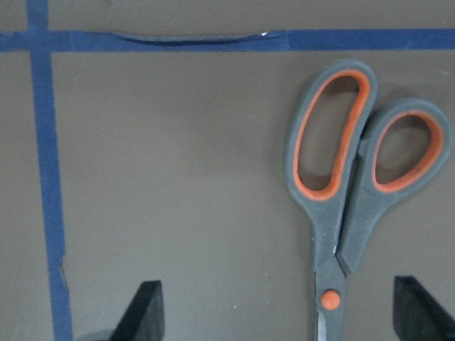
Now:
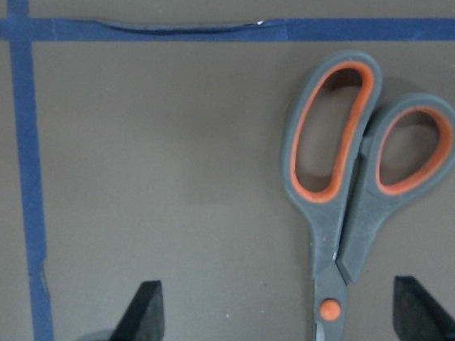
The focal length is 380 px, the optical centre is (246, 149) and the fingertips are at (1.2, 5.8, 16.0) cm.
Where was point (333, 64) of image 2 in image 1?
[332, 72]
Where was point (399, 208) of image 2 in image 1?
[393, 204]
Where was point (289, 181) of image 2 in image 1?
[292, 181]
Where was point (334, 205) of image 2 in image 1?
[334, 203]
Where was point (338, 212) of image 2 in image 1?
[337, 209]
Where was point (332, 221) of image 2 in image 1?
[332, 217]
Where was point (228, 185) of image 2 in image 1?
[235, 184]
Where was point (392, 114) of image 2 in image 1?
[387, 118]
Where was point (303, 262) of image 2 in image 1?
[306, 255]
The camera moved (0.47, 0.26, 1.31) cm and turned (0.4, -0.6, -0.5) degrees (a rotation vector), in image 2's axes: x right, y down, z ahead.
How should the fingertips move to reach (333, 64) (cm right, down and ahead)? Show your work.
Same point in image 1: (332, 72)
Lens distortion: small, but the parallax is too slight for a reliable depth
Estimated depth ~ 16.3 cm
Right of the camera = (x - centre x) * depth / focal length = (333 - 246) * 16.3 / 380 = 3.7 cm
Down from the camera = (y - centre y) * depth / focal length = (64 - 149) * 16.3 / 380 = -3.6 cm
Offset = (right, down, depth) - fingertips = (3.7, -3.6, 16.3) - (1.2, 5.8, 16.0) = (2.5, -9.4, 0.3) cm
Between the fingers? no
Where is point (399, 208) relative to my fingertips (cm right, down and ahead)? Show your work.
Same point in image 1: (393, 204)
Lens distortion: small
Without the rotation = (393, 204) rotated by (-0.4, 0.6, 0.5) degrees = (397, 208)
Parallax in x = 397 - 399 = -2 px, too small to triangulate
Estimated depth ~ 17.9 cm
Right of the camera = (x - centre x) * depth / focal length = (399 - 246) * 17.9 / 380 = 7.2 cm
Down from the camera = (y - centre y) * depth / focal length = (208 - 149) * 17.9 / 380 = 2.8 cm
Offset = (right, down, depth) - fingertips = (7.2, 2.8, 17.9) - (1.2, 5.8, 16.0) = (6.0, -3.0, 1.9) cm
Between the fingers? no
